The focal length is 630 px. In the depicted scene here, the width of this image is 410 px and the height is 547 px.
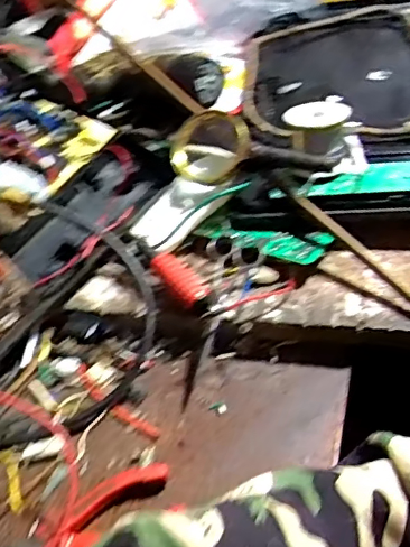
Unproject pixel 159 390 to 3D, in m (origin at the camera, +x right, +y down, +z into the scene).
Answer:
(-0.035, 0.092, 0.492)

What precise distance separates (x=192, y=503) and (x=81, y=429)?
10.4cm

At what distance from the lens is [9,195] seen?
0.494 metres

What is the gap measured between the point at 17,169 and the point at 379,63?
0.475 metres

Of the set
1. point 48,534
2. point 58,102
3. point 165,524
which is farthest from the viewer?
point 58,102

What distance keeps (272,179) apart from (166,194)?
97 millimetres

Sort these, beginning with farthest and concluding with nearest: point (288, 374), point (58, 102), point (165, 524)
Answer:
point (58, 102)
point (288, 374)
point (165, 524)

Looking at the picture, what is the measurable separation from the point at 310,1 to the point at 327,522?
62.0 centimetres

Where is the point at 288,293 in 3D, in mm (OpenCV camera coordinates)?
(68, 16, 505)

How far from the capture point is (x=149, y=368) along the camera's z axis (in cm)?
50.1

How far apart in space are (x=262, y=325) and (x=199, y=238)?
0.327 ft

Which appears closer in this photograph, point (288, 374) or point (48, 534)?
point (48, 534)

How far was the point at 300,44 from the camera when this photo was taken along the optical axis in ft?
2.506

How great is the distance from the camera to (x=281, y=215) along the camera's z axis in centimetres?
53.6

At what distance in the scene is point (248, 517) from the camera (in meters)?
0.300

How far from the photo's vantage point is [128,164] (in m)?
0.583

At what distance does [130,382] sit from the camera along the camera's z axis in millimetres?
492

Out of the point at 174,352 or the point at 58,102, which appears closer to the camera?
the point at 174,352

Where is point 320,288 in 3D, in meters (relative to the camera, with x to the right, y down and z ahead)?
(0.094, 0.012, 0.505)

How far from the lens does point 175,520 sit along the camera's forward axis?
281mm

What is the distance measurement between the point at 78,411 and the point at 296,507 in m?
0.218

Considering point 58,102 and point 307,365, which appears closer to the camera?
point 307,365

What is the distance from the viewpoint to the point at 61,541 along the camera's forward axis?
38.2 cm
